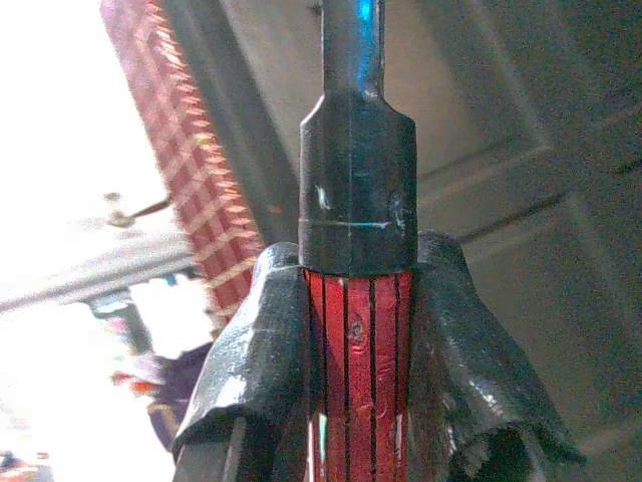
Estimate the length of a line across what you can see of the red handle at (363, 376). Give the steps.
Real size ≈ 1.6 cm
Opposite edges: (321, 376), (406, 376)
Apparent size = 406 − 321 = 85 px
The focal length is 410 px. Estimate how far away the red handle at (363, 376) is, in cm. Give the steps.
Depth = focal length × real size / apparent size = 410 × 1.6 / 85 = 7.7 cm
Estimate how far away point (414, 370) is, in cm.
7.3
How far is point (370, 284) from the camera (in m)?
0.071
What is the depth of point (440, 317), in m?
0.065
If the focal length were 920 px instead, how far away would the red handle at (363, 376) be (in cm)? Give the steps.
Depth = focal length × real size / apparent size = 920 × 1.6 / 85 = 17.3 cm
